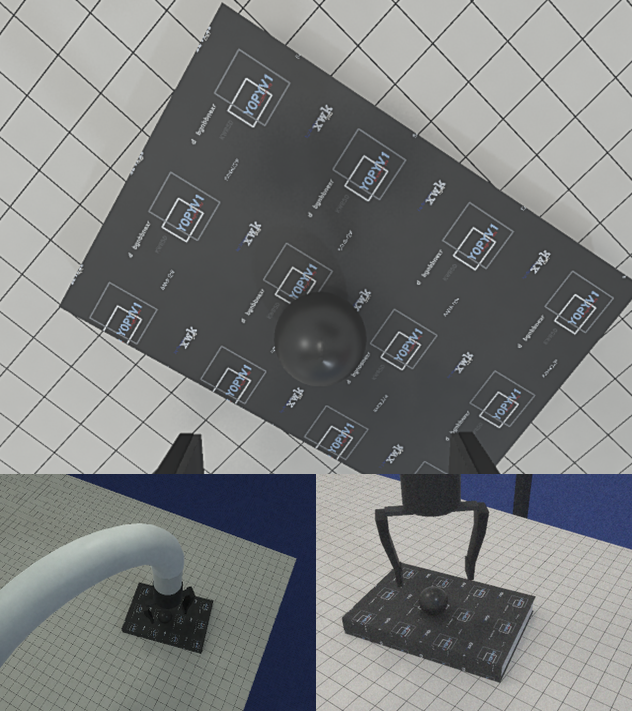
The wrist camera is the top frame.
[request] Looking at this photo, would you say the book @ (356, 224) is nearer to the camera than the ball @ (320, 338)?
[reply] no
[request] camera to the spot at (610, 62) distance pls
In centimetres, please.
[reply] around 20.6 cm
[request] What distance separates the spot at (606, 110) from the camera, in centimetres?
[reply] around 21.0 cm
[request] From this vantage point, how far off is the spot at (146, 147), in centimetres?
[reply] around 18.6 cm
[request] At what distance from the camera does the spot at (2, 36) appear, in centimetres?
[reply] around 20.4 cm
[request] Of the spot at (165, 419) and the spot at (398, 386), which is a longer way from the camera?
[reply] the spot at (165, 419)
